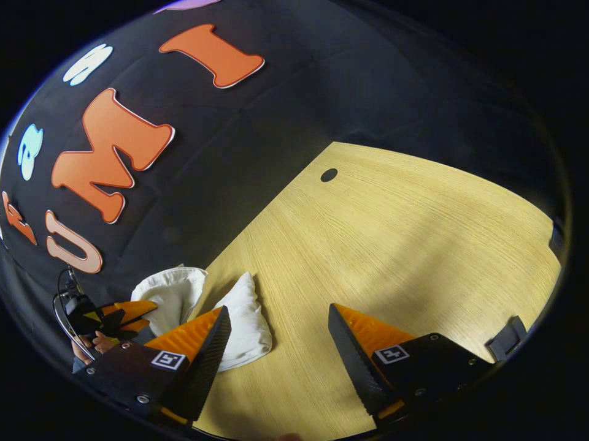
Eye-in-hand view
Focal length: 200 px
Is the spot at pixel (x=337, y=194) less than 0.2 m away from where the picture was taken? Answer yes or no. no
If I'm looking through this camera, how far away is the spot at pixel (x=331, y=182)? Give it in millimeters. approximately 484 mm
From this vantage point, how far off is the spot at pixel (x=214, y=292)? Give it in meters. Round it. approximately 0.52 m
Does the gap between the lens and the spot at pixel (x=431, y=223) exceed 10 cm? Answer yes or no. yes
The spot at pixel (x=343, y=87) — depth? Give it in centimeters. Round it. approximately 48 cm
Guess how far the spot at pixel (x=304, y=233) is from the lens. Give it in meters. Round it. approximately 0.43 m
